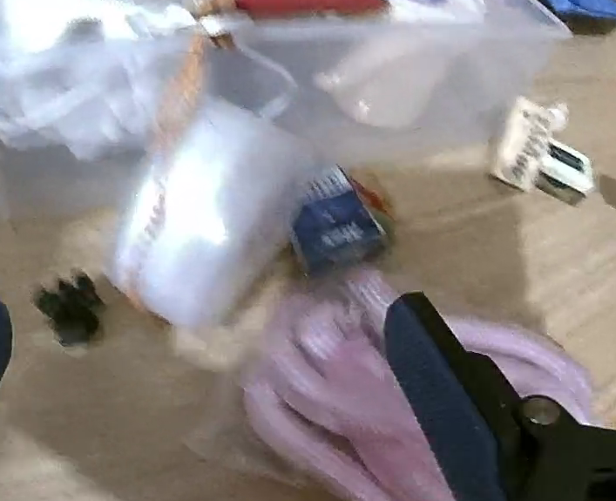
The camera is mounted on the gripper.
When the surface at (592, 161) and the surface at (414, 12) are compared by camera distance, the farther is the surface at (592, 161).
When the surface at (466, 257) and the surface at (82, 71) are compared by camera distance, the farther is the surface at (466, 257).
When the surface at (508, 3) and the surface at (260, 386) are compared by camera distance, the farther is the surface at (508, 3).
The vector from the surface at (466, 257) to the surface at (301, 160) has a length of 11 centimetres.
Relative to the camera, the surface at (301, 160) sits at a depth of 14 centimetres.
A straight line from the surface at (82, 71) to the surface at (414, 12) would be 13 centimetres long.
distance from the surface at (260, 386) to the surface at (508, 3) is roughly 21 centimetres
